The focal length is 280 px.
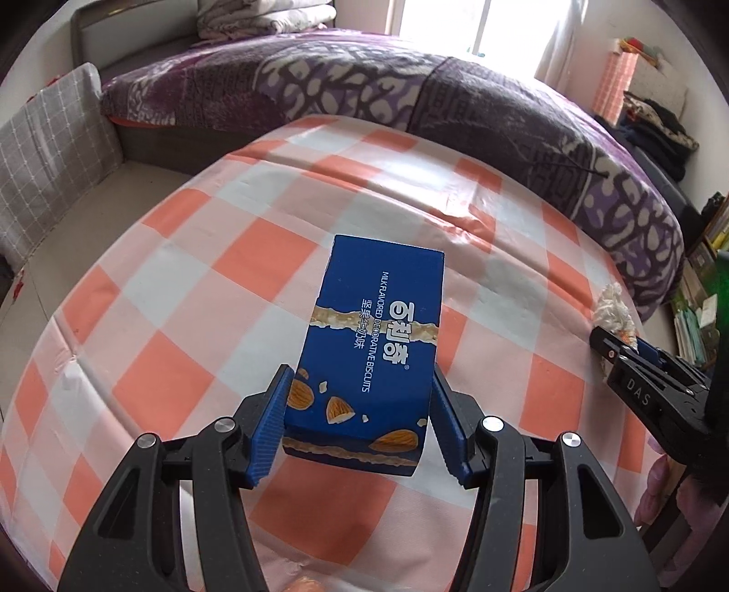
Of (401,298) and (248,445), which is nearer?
(248,445)

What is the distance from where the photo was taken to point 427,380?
10.1cm

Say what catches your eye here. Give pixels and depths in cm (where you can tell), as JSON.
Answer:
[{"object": "wad", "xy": [613, 310]}, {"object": "orange-and-white checked tablecloth", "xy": [182, 283], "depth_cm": 16.6}, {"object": "blue biscuit box", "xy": [374, 346], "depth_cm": 10.8}, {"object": "grey checked cushion", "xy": [50, 150]}]

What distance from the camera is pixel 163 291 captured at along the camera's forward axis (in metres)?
0.161

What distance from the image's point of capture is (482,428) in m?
0.069

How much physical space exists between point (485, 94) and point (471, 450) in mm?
405

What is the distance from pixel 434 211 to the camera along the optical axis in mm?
212

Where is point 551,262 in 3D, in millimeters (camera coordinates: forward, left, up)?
(204, -169, 34)

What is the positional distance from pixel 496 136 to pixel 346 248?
0.311 metres

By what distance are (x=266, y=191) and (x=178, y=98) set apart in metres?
0.545

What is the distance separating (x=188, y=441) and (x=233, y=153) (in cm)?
29.2

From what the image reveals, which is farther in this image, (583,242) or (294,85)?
(294,85)

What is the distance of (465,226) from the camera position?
0.681 ft

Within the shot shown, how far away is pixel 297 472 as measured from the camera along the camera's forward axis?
11.7 cm

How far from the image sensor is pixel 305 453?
107 millimetres

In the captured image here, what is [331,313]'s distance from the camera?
0.375 feet

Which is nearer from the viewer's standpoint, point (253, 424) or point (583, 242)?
point (253, 424)

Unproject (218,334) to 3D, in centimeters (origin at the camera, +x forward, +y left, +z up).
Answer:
(15.1, 8.3, -1.9)
